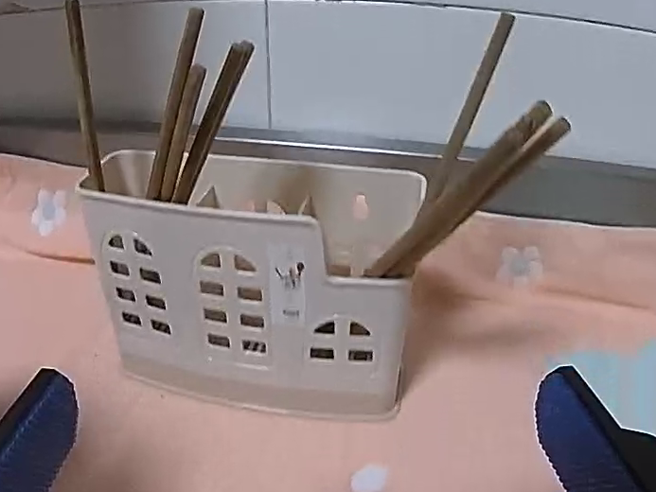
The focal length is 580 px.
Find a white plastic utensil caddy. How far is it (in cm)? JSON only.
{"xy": [243, 305], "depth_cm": 31.9}
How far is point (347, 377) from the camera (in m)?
0.33
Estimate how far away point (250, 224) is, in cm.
29.1
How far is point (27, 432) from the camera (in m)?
0.09
